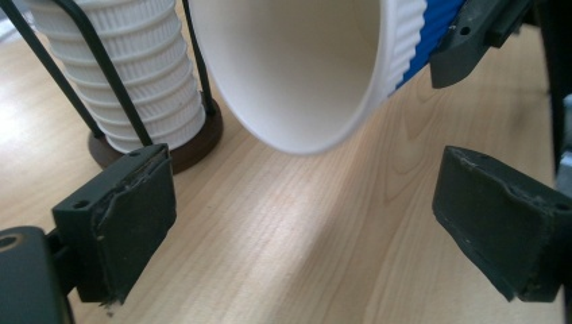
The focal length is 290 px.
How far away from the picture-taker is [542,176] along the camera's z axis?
0.216m

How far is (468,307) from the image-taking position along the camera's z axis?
15.6 centimetres

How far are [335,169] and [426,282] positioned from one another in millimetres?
96

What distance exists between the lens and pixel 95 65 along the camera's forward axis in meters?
0.160

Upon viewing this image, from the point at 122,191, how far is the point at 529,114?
0.329m

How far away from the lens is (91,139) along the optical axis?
0.231 meters

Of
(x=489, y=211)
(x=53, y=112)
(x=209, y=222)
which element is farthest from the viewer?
(x=53, y=112)

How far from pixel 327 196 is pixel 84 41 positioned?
0.553 ft

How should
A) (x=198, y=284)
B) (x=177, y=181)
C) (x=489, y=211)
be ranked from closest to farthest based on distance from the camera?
(x=489, y=211)
(x=198, y=284)
(x=177, y=181)

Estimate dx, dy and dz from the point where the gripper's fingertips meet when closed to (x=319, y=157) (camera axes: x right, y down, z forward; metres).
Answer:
(0.016, -0.006, 0.119)

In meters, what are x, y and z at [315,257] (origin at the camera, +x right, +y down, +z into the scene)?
(0.017, 0.057, 0.176)

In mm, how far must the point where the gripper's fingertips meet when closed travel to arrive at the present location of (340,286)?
89

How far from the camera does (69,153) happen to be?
0.240 meters

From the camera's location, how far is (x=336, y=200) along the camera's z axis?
0.667ft

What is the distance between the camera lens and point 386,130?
0.825 ft

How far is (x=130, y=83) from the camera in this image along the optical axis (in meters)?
0.172

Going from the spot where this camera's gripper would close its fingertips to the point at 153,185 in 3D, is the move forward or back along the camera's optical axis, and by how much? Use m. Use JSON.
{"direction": "back", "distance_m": 0.031}

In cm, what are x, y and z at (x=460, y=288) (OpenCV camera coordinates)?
(9.8, 7.1, 16.3)

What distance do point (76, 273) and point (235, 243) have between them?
4.83 inches

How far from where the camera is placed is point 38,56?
7.14 inches

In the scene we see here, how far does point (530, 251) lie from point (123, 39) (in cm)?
18.9

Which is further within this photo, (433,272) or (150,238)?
(433,272)

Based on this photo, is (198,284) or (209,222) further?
(209,222)

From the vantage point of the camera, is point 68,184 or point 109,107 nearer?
point 109,107

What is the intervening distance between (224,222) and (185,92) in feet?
0.308

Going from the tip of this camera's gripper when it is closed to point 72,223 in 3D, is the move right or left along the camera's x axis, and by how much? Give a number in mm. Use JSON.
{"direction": "left", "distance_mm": 55}

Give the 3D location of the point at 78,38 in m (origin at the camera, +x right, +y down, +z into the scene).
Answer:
(-0.107, -0.064, 0.150)
